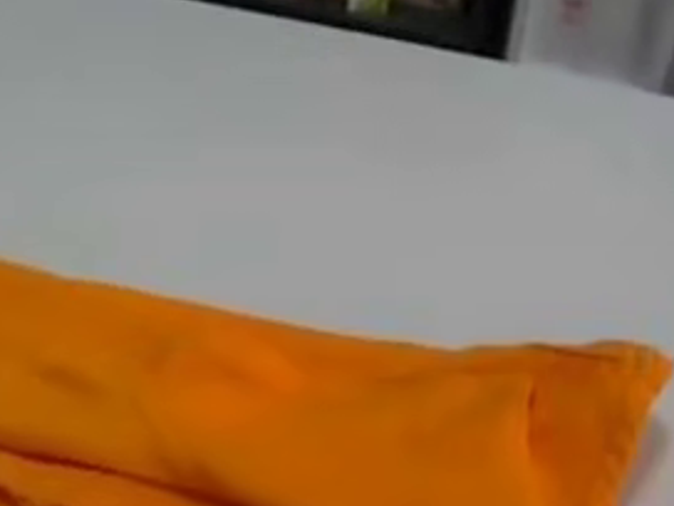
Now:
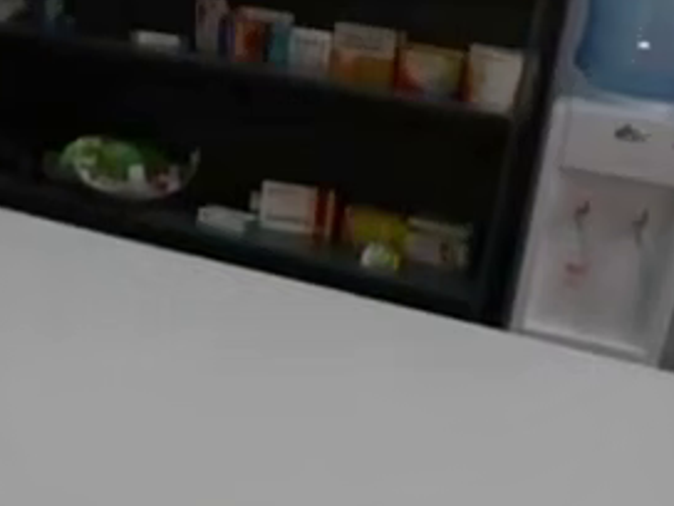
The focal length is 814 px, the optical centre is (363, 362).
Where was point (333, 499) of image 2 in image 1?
[302, 217]
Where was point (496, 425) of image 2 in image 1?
[464, 147]
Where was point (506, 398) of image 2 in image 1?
[475, 121]
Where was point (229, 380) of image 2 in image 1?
[200, 114]
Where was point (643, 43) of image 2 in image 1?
out of view
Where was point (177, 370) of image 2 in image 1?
[148, 107]
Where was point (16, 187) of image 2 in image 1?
out of view
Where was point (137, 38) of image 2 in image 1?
out of view
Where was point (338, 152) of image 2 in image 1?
out of view
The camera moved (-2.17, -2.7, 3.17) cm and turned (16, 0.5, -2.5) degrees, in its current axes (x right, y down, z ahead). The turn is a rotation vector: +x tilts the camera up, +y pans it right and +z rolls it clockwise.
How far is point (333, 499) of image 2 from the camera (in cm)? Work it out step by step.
In image 1: (302, 217)
Lens distortion: small
With the camera's turn undone = (302, 217) rotated by (-16, -0.5, 2.5) degrees = (297, 443)
Shift in y = 443 - 499 = -56 px
Pixels from centre = 443 - 362 = 81 px
Depth = (focal length * move down - pixels from centre * move ahead) / shift = (814 * (-2.7) - 81 * 3.17) / (-56) = (-2197.8 - 256.77) / (-56) = -2454.57 / (-56) = 43.8 cm
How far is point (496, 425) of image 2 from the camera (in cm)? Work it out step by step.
In image 1: (464, 147)
Lens distortion: small
With the camera's turn undone = (464, 147) rotated by (-16, -0.5, 2.5) degrees = (458, 383)
Shift in y = 383 - 425 = -42 px
Pixels from centre = 383 - 362 = 21 px
Depth = (focal length * move down - pixels from centre * move ahead) / shift = (814 * (-2.7) - 21 * 3.17) / (-42) = (-2197.8 - 66.57) / (-42) = -2264.37 / (-42) = 53.9 cm
